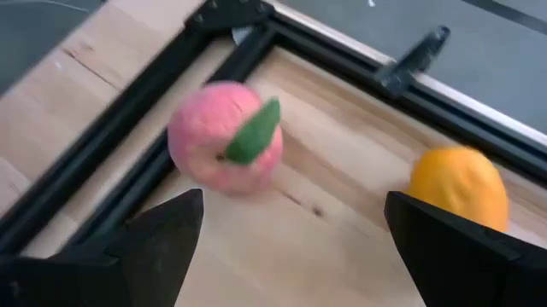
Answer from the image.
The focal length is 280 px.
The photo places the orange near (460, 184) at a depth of 186 millimeters.
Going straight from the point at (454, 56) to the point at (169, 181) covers 1309 millimeters.
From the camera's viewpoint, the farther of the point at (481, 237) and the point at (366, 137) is the point at (366, 137).
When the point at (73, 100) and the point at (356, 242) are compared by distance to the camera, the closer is the point at (356, 242).
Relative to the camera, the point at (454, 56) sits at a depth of 1138 millimeters.
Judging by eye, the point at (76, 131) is 240 millimeters from the camera.
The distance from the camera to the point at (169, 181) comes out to 221 millimeters.
